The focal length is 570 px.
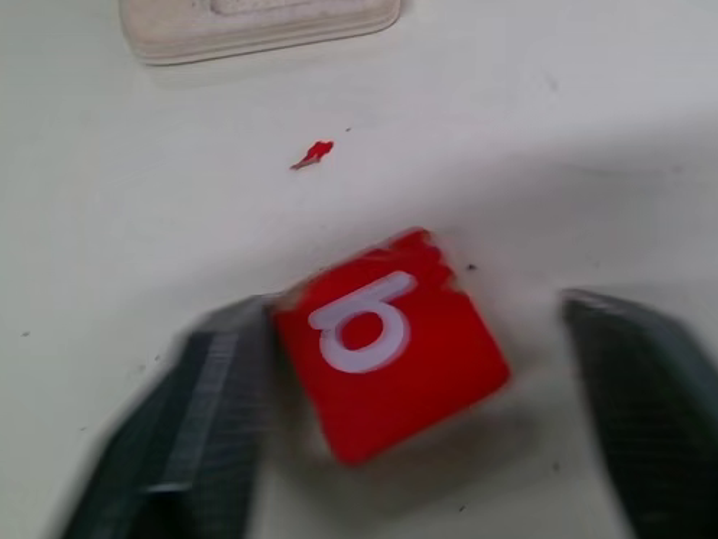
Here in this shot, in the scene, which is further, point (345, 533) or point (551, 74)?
point (551, 74)

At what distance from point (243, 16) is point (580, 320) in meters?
0.090

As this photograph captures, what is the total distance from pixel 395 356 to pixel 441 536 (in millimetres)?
28

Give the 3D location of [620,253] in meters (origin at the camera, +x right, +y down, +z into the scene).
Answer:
(0.047, -0.003, 0.101)

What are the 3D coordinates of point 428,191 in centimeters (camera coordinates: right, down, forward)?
(1.3, -1.5, 10.9)

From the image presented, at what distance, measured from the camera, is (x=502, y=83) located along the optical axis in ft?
0.380

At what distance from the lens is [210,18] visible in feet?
0.392

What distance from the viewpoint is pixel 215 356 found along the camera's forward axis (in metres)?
0.083

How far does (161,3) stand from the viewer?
121mm

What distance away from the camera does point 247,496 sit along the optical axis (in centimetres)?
8.2

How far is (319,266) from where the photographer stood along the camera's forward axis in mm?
105

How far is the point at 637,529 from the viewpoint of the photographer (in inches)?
2.91

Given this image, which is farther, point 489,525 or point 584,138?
point 584,138

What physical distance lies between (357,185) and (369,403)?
0.042m

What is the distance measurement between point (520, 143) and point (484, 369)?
0.048 metres

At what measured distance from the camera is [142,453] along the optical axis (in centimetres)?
6.5

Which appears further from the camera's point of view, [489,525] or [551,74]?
[551,74]

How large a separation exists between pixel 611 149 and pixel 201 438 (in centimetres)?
9.1

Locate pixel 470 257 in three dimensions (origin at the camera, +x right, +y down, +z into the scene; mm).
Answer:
(20, -2, 104)

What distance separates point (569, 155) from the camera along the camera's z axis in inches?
4.33

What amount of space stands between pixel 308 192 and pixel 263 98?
0.023 metres
